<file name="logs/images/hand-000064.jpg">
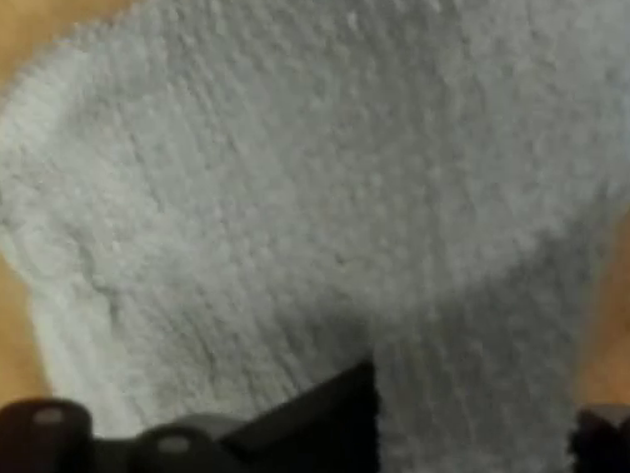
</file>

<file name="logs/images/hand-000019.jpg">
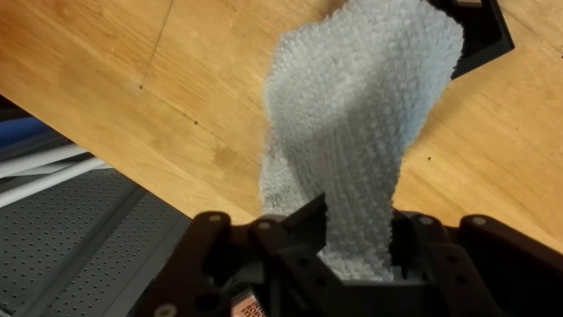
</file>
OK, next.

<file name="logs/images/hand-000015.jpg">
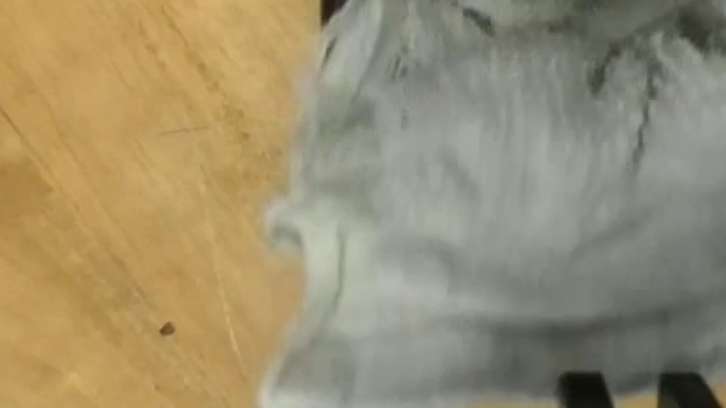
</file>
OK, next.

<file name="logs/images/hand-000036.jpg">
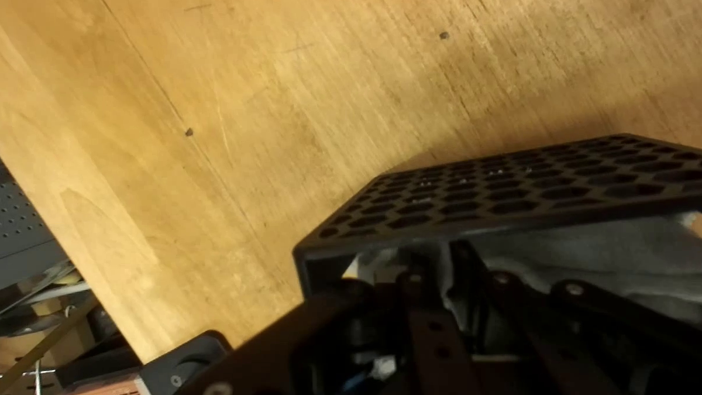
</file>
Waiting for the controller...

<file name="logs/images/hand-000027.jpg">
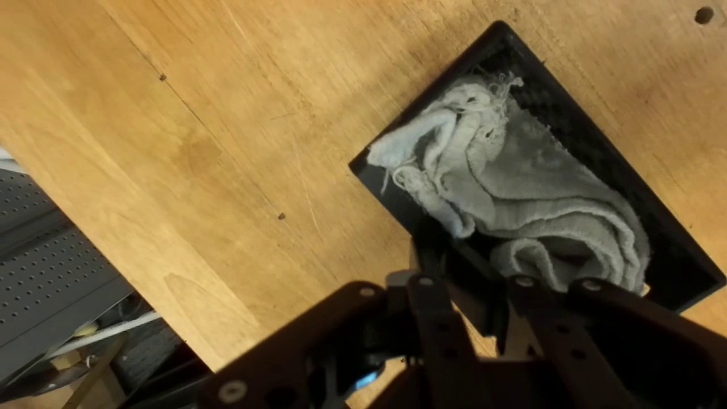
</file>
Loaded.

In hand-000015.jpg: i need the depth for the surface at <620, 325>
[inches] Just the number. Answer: 6.7
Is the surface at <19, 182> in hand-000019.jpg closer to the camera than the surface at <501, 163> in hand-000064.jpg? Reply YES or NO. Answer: NO
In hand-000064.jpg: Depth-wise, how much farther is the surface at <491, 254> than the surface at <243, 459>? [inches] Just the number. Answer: 1.2
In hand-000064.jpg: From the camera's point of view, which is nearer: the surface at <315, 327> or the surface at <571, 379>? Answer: surface at <571, 379>
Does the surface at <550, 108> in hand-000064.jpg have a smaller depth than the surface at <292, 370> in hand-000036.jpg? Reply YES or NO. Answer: NO
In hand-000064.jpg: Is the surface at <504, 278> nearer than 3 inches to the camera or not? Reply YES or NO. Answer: NO
